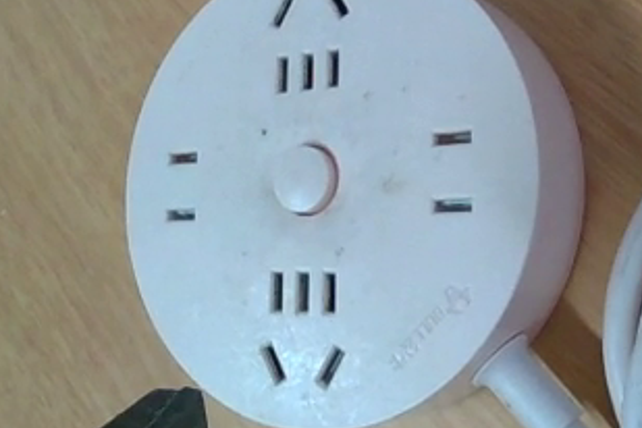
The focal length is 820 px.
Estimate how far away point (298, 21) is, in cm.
17.4
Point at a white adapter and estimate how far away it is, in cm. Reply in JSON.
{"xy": [354, 173], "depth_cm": 16.2}
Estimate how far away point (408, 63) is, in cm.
16.0
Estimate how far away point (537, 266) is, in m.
0.152
